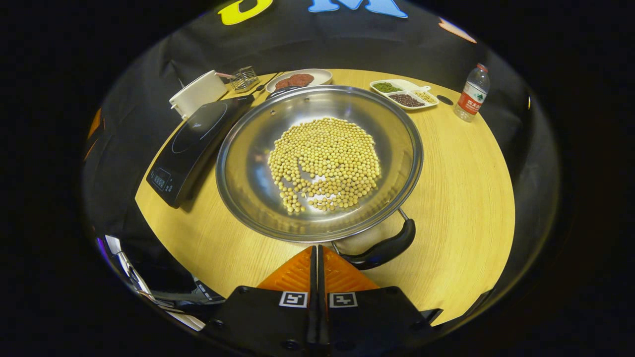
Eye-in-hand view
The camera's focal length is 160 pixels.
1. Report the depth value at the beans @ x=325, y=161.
about 22.8 centimeters
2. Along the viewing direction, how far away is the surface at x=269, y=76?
about 51.8 centimeters
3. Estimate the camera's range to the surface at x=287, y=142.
about 25.3 centimeters
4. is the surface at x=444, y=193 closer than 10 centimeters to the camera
no
